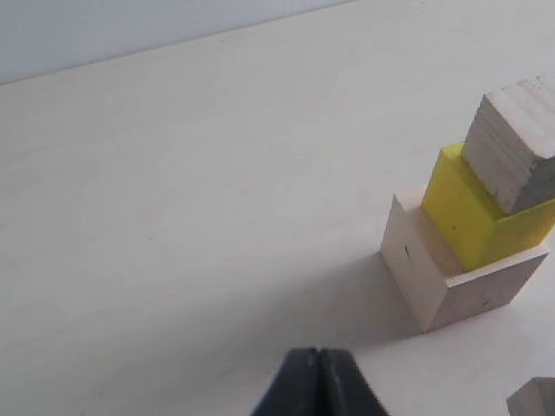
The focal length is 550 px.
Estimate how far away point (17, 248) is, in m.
0.446
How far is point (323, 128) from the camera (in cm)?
53.2
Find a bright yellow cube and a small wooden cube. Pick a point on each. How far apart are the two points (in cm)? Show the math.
Bright yellow cube: pixel (480, 232), depth ≈ 32.8 cm
Small wooden cube: pixel (443, 293), depth ≈ 36.6 cm
Gap across the image ≈ 4.2 cm
Depth gap = 36.6 - 32.8 = 3.8 cm
Total distance = √(gap across the image² + depth gap²) = √(4.2² + 3.8²) = 5.7 cm
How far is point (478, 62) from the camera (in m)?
0.592
